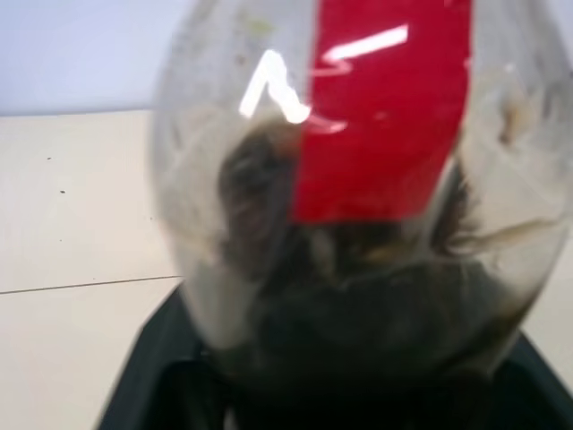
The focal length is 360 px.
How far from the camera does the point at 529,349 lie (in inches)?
2.90

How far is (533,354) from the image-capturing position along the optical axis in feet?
0.237

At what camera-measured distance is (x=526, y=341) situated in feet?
0.250
